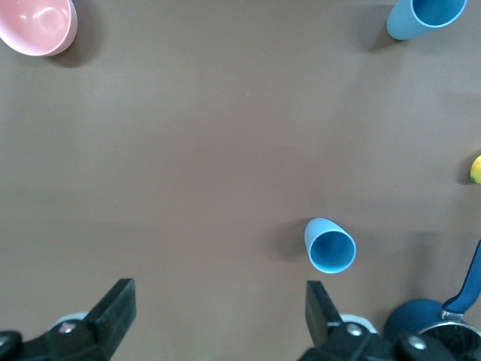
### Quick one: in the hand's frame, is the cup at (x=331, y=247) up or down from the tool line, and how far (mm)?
110 millimeters down

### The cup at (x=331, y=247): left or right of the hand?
right

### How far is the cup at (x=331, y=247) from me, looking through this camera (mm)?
about 551 millimeters

